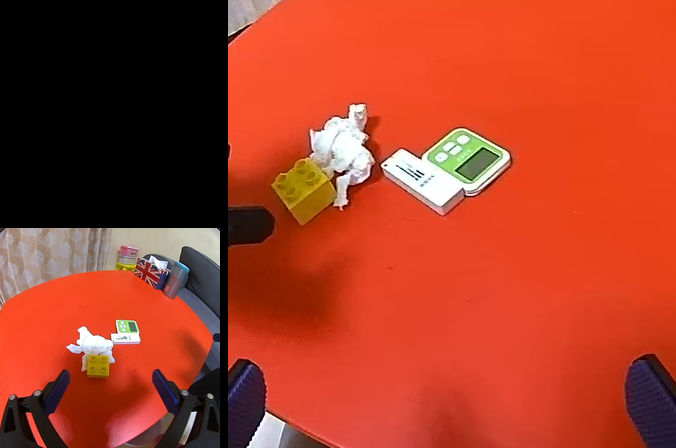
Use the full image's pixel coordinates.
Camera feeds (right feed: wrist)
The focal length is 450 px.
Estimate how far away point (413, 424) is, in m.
0.196
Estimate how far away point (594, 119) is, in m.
0.287
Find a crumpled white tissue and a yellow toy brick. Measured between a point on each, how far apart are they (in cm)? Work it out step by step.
Crumpled white tissue: pixel (340, 145), depth: about 29.1 cm
Yellow toy brick: pixel (302, 189), depth: about 27.2 cm
Difference in the image plane: about 3.7 cm
Depth difference = 29.1 - 27.2 = 1.9 cm
Distance = sqrt(difference in the image plane^2 + depth difference^2) = sqrt(3.7^2 + 1.9^2) = 4.2 cm
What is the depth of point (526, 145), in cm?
28.4
